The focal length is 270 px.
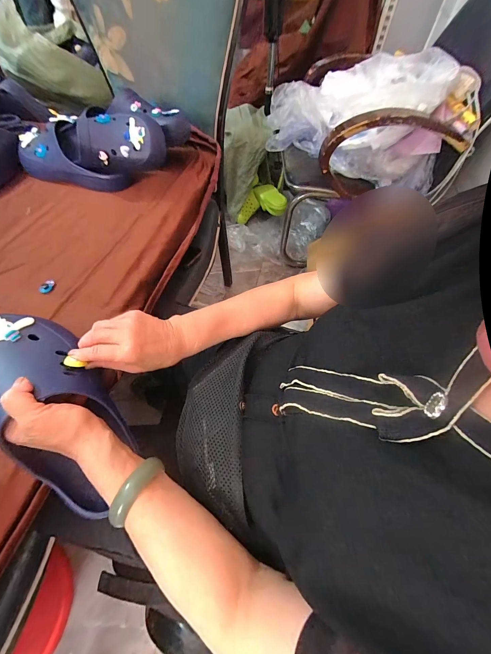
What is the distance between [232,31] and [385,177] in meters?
0.596

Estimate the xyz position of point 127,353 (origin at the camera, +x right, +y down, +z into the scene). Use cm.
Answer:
(-13.2, 2.9, 30.1)

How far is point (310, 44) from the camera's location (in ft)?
4.685

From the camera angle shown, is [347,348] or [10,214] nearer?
[347,348]

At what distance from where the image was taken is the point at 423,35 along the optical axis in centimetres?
151.9

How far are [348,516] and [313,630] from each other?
7.2 cm

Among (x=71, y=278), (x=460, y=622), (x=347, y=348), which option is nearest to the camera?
(x=460, y=622)

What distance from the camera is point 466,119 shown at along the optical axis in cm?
78.1

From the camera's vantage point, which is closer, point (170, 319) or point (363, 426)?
point (363, 426)

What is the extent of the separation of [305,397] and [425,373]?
0.093 meters

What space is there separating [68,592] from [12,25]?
1.733 meters

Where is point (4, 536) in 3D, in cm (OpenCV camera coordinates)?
(-26.3, 22.8, 30.1)

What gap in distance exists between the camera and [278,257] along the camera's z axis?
1310 mm

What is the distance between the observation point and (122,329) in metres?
0.313

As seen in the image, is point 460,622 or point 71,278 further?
point 71,278

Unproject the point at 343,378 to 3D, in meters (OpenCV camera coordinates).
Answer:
(0.082, 0.043, 0.228)

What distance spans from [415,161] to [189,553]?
114.3 centimetres

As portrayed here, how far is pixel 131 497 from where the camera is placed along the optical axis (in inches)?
10.57

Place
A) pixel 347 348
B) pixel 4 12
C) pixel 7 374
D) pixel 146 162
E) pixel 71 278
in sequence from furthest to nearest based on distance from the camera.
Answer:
pixel 4 12, pixel 146 162, pixel 71 278, pixel 7 374, pixel 347 348

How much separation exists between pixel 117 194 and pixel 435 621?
0.731 m

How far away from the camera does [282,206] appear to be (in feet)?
4.378

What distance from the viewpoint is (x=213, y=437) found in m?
0.312

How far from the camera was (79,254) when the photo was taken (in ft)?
1.597
